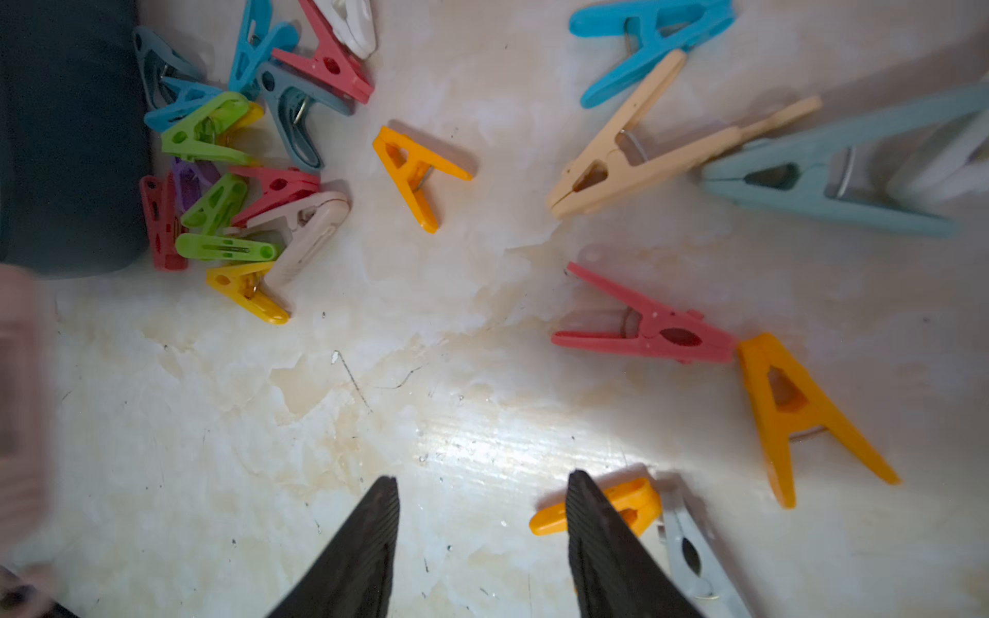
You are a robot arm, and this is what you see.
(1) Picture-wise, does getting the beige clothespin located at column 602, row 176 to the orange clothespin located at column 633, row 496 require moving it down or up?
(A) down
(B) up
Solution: (A)
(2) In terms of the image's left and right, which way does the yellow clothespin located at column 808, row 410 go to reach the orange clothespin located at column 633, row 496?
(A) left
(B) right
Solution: (A)
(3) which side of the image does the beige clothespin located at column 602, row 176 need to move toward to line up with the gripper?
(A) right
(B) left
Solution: (B)
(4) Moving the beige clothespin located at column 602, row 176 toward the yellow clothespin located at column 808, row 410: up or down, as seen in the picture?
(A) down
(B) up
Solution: (A)
